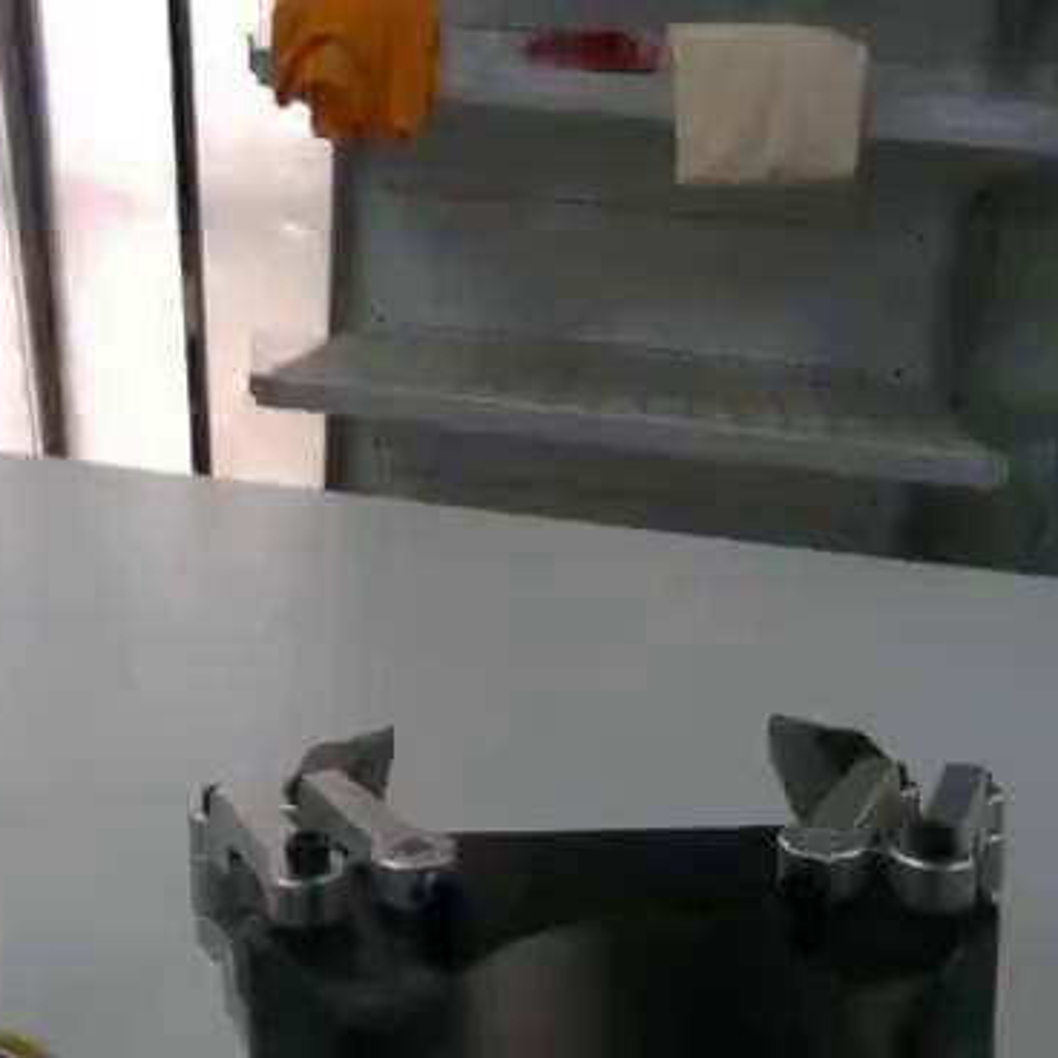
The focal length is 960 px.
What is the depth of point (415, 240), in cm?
144.5
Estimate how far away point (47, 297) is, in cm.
181.7
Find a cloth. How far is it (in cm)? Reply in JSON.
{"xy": [769, 79], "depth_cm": 98.4}
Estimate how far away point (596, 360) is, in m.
1.36
